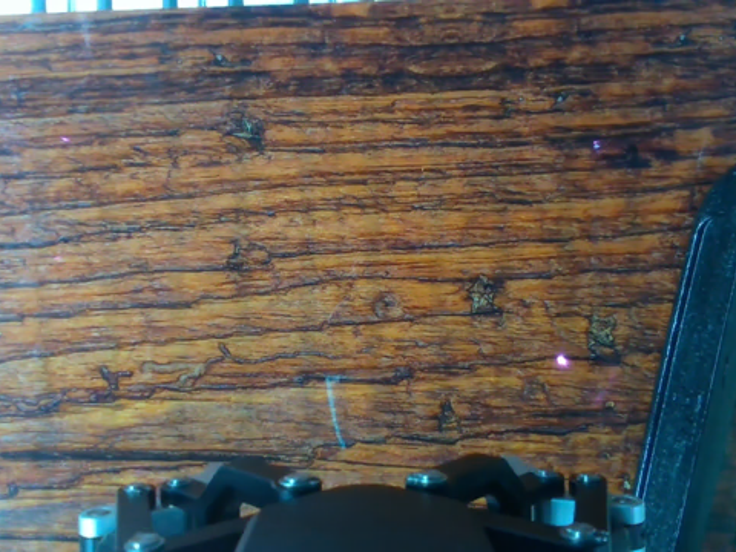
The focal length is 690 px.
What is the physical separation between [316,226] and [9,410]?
0.21 meters

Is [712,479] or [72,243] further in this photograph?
[72,243]

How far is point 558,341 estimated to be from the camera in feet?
1.39

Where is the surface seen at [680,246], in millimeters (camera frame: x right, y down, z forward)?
(192, -18, 424)

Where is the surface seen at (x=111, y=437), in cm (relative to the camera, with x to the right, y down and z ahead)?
(-15.5, 9.8, 42.4)

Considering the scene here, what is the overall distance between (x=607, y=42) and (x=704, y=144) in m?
0.09

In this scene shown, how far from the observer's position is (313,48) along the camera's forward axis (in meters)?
0.42

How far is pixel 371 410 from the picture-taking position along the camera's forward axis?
1.393 feet

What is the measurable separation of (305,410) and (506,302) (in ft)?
0.46

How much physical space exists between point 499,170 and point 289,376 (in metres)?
0.18

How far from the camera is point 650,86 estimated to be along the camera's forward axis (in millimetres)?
422

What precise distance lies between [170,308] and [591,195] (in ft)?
0.87

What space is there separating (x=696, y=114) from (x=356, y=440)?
0.29 metres

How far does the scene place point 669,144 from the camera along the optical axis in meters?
0.42

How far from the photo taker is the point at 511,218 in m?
0.42

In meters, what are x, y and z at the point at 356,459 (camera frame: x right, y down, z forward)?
(-0.007, 0.112, 0.425)

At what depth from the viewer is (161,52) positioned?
421mm

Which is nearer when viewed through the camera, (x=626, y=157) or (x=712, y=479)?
(x=712, y=479)

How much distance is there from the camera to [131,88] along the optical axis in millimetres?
421

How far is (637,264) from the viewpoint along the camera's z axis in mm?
424
